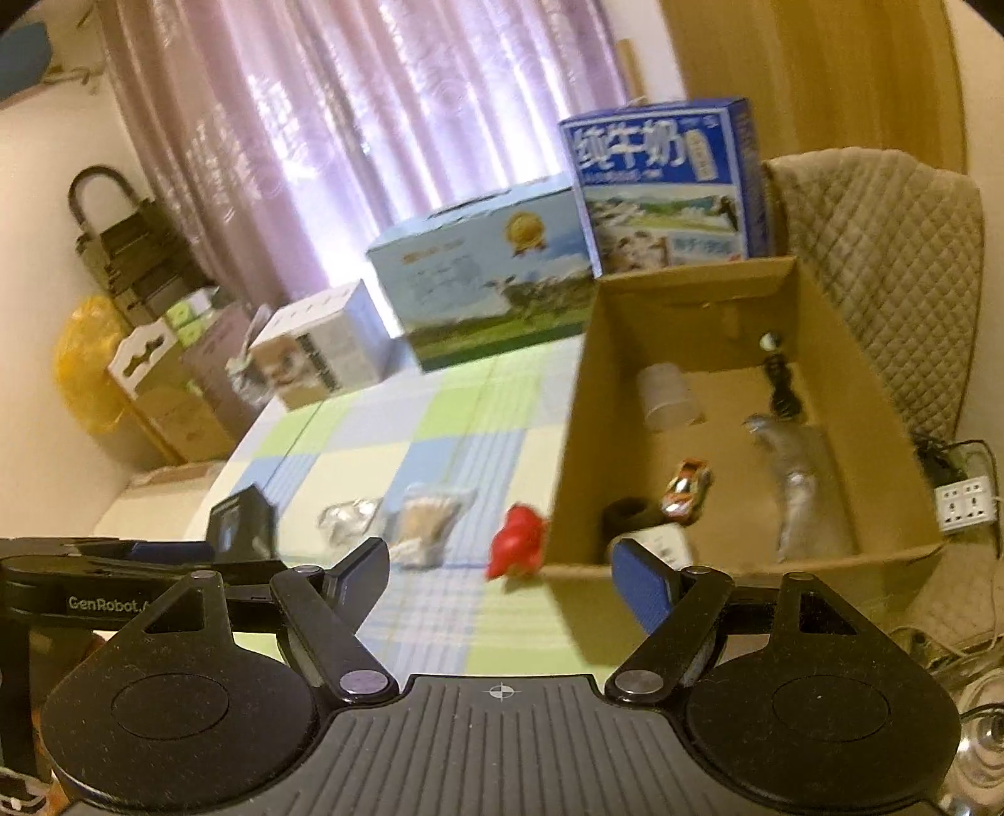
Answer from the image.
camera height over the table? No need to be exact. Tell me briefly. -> The lens's height over the table is 324 millimetres.
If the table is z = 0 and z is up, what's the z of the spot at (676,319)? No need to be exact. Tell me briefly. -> Relative to the table, the height of the spot at (676,319) is 74 millimetres.
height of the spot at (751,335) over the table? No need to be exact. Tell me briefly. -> Measured up from the table, the spot at (751,335) is at 49 millimetres.
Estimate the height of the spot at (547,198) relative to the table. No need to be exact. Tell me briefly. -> Relative to the table, the height of the spot at (547,198) is 198 millimetres.
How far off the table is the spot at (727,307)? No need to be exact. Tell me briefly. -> Measured up from the table, the spot at (727,307) is at 85 millimetres.
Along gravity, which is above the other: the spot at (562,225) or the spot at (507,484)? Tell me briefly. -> Of the spot at (562,225) and the spot at (507,484), the spot at (562,225) is higher.
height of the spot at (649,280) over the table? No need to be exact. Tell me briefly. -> The spot at (649,280) is 123 millimetres above the table.
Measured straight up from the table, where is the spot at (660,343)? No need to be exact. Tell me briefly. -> The spot at (660,343) is 47 millimetres above the table.
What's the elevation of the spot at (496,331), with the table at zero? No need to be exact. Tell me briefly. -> Relative to the table, the height of the spot at (496,331) is 38 millimetres.
